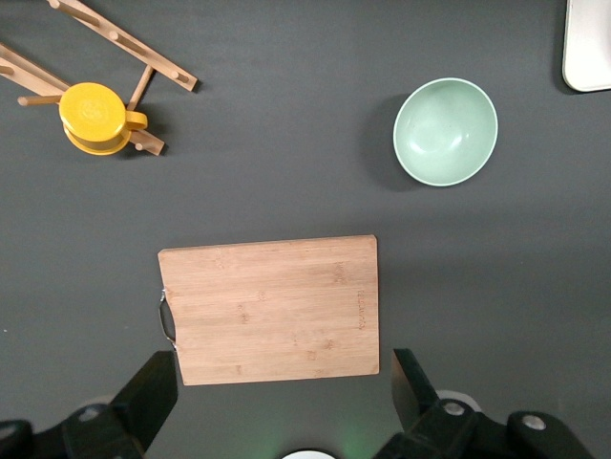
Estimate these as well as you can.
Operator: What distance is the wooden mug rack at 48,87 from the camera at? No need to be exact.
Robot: The depth is 47 centimetres.
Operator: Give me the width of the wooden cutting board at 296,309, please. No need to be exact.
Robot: About 32 centimetres across.
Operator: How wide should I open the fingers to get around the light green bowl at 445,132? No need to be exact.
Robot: It measures about 13 centimetres.
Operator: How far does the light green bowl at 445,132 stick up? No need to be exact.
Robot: It's 4 centimetres tall.
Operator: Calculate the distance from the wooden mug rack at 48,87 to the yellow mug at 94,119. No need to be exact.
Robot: approx 12 centimetres
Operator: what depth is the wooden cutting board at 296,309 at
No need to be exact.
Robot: Around 58 centimetres.
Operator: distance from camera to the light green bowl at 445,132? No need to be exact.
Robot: It's roughly 51 centimetres from the lens.
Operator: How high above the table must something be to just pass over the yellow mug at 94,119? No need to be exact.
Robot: Its top is 12 centimetres up.
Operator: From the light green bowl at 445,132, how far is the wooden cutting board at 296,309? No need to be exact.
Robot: Around 34 centimetres, point to point.
